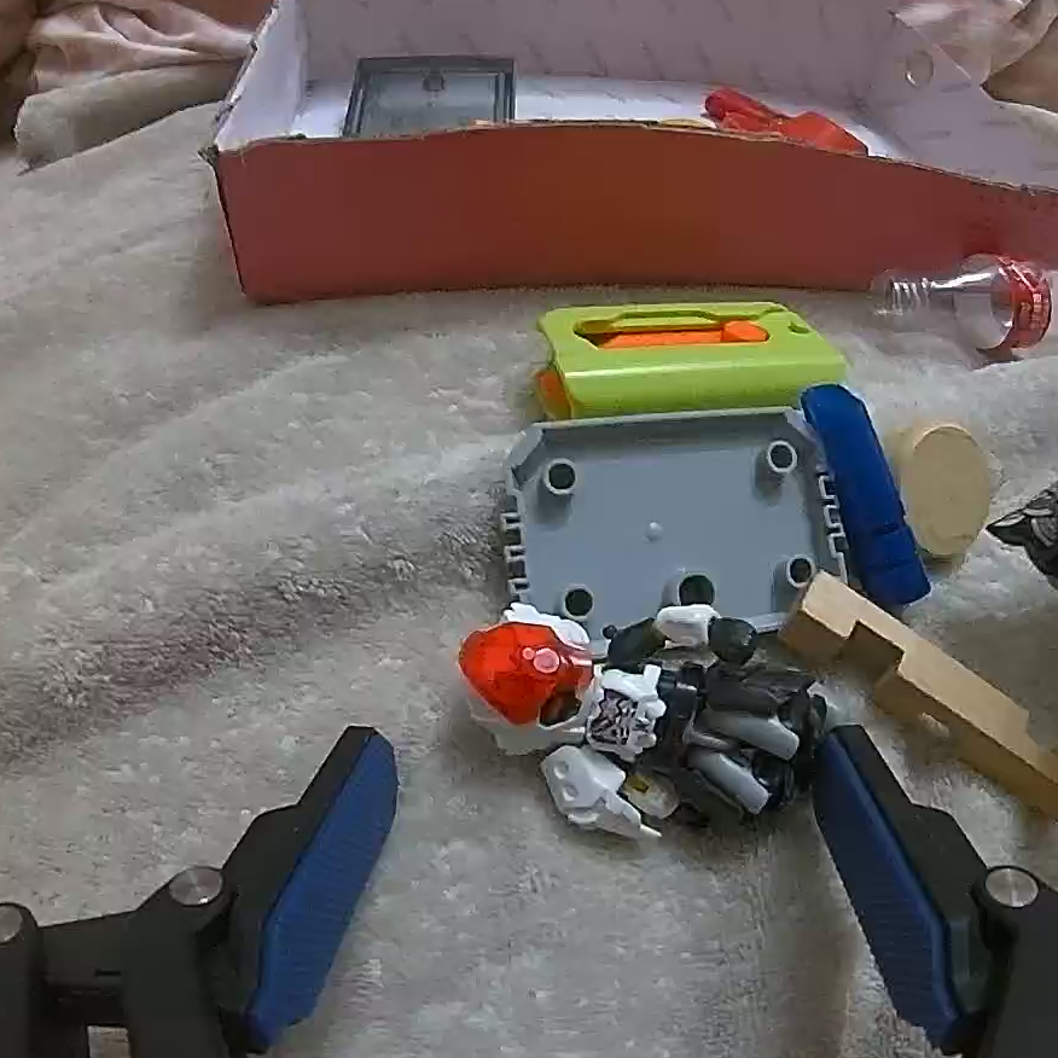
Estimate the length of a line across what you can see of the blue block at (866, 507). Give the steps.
Physical span ≈ 4.9 cm
Opposite edges: (826, 384), (900, 608)
Span in the image = √((900 − 826)² + (608 − 384)²) = 236 px
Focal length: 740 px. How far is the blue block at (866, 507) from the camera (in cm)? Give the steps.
Depth = focal length × physical span / span in the image = 740 × 4.9 / 236 = 15.4 cm
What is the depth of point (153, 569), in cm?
11.9
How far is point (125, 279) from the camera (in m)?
0.18
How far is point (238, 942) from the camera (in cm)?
6.5
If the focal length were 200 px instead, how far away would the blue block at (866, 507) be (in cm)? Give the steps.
Depth = focal length × physical span / span in the image = 200 × 4.9 / 236 = 4.2 cm
